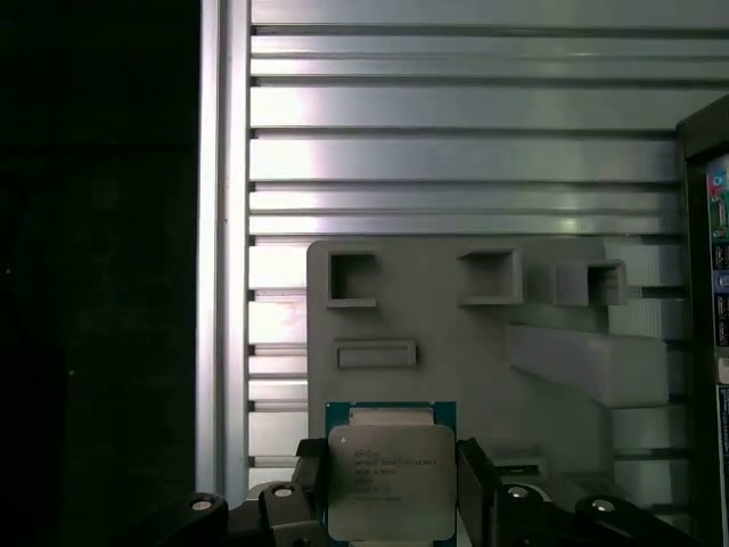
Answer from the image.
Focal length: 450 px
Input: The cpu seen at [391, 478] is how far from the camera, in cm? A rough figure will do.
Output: Around 15 centimeters.
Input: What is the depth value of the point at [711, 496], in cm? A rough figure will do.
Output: Estimated at 32 centimeters.
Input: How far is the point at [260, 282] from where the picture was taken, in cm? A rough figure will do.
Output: It's about 33 centimeters away.
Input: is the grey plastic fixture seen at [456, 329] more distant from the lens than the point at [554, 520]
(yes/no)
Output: Yes
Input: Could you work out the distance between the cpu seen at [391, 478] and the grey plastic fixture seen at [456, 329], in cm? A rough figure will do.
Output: The distance is about 19 centimeters.
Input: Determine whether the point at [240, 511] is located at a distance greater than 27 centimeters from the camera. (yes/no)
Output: No
